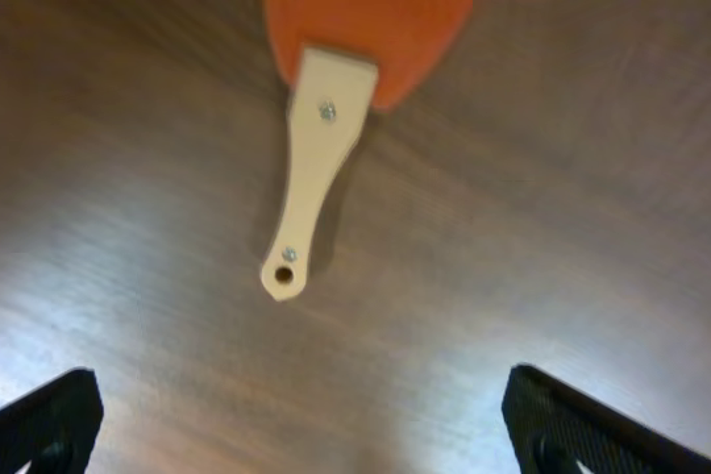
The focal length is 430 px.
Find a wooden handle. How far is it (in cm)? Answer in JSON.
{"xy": [337, 78], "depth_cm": 19.3}
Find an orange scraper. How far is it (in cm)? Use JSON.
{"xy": [358, 48], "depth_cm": 19.5}
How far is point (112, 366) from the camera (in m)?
0.30
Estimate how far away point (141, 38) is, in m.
0.22
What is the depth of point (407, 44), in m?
0.19
